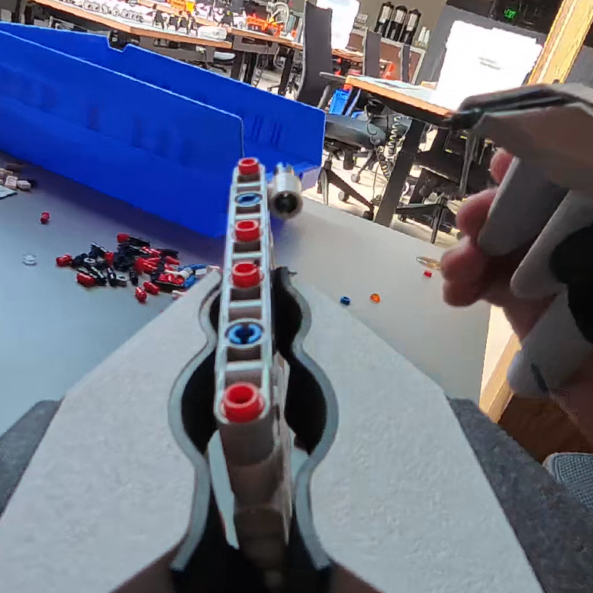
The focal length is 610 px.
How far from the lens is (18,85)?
1.750 feet

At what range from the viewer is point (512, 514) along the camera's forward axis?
7.7 cm

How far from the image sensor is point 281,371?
122mm

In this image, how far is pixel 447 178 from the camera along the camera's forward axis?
3540 mm

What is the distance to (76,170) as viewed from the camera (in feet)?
1.80

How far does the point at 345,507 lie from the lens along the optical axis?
7.7cm

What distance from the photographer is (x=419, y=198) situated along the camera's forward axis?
3.85 meters

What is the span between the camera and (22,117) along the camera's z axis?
54.6 centimetres
